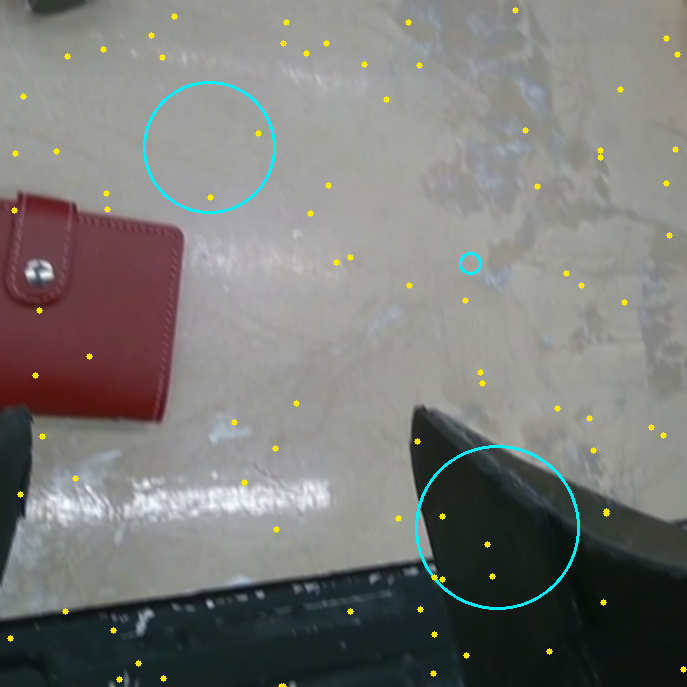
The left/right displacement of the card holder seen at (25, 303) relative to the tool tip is 7.3 centimeters left.
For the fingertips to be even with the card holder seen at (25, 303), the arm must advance 7.7 centimeters.
